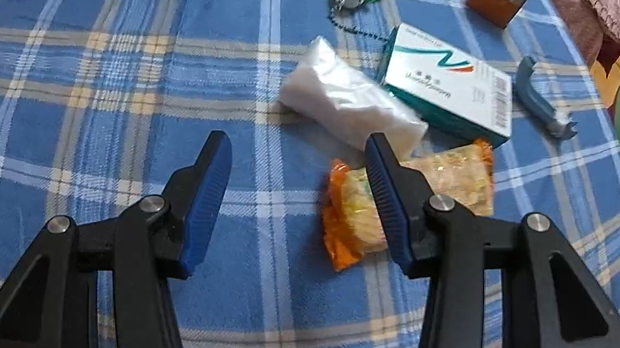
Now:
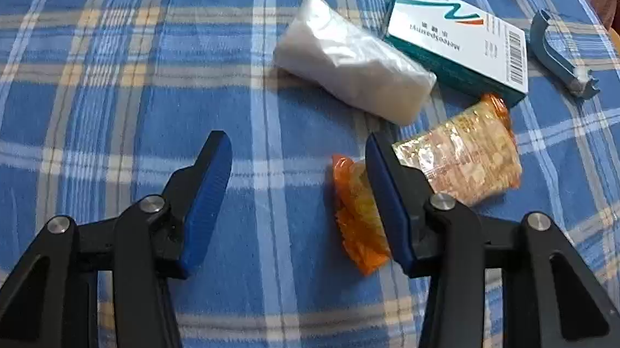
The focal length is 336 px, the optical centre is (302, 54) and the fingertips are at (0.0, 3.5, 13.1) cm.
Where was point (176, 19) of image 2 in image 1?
[184, 50]
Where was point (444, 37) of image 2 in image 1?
[436, 85]
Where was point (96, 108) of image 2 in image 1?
[106, 133]
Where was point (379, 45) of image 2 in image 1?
[377, 93]
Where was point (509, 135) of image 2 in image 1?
[488, 178]
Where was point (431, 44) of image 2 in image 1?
[424, 92]
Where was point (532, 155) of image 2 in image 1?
[510, 191]
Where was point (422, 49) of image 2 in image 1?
[415, 96]
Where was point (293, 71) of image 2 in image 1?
[296, 109]
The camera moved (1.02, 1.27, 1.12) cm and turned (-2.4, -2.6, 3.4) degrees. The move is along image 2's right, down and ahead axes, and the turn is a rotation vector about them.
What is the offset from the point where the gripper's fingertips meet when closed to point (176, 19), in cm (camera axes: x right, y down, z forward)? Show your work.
In image 1: (184, 50)
Lens distortion: too large to triangulate
Depth ≈ 17.3 cm
Right of the camera ≈ -6.9 cm
Down from the camera ≈ -1.9 cm
Offset = (right, down, depth) − fingertips = (-6.9, -1.9, 17.3) − (0.0, 3.5, 13.1) = (-6.9, -5.4, 4.2) cm
Between the fingers? no
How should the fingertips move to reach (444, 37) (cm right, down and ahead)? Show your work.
In image 1: (436, 85)
Lens distortion: too large to triangulate
Depth ≈ 16.3 cm
Right of the camera ≈ 7.4 cm
Down from the camera ≈ -0.9 cm
Offset = (right, down, depth) − fingertips = (7.4, -0.9, 16.3) − (0.0, 3.5, 13.1) = (7.4, -4.4, 3.2) cm
Between the fingers? no
